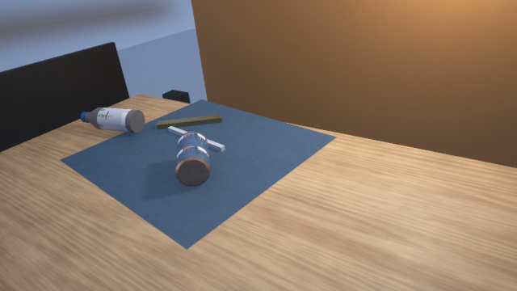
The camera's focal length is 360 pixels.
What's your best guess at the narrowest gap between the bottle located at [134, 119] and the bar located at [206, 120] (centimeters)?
3.4 cm
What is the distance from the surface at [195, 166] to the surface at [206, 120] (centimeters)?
29.6 cm
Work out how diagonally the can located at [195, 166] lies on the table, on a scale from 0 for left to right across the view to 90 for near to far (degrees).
81 deg
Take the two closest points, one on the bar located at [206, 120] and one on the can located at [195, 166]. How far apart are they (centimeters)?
17.1 cm
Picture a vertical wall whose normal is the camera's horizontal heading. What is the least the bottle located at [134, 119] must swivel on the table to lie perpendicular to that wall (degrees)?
68 deg
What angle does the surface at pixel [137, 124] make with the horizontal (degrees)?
90 deg
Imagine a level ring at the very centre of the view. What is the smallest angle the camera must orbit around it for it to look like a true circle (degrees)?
62 deg
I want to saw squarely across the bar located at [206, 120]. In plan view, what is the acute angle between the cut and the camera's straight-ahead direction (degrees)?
5 deg
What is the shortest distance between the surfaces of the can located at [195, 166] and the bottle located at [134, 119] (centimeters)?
20.5 cm
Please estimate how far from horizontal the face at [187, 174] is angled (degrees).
90 deg
